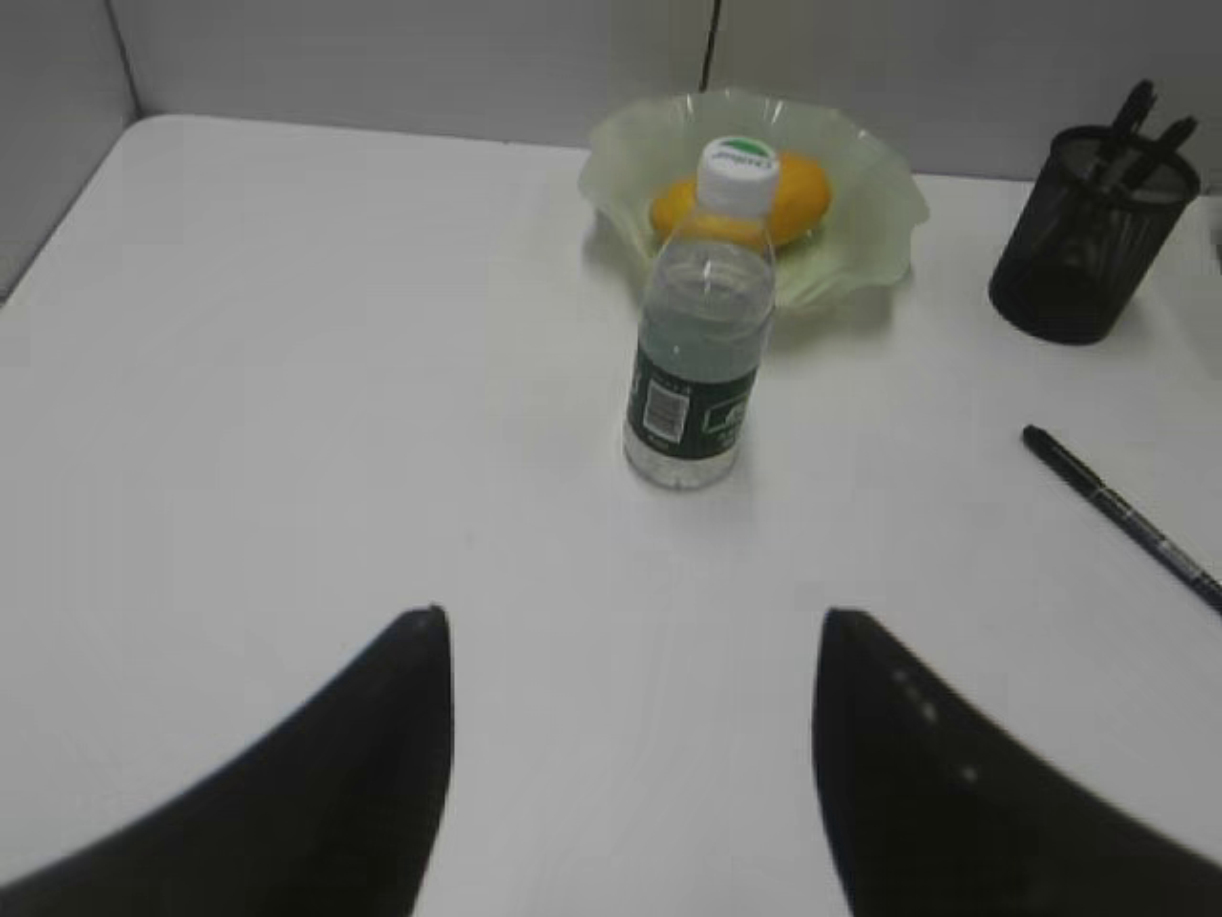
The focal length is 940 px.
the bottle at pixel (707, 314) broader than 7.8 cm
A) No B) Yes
A
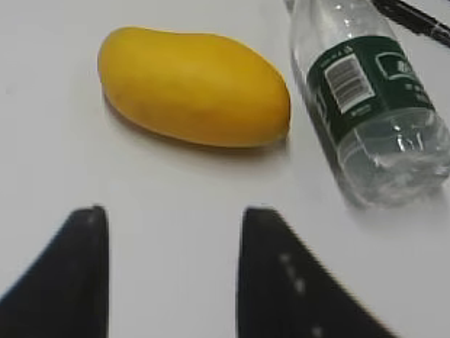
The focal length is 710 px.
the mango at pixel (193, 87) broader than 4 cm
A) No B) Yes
B
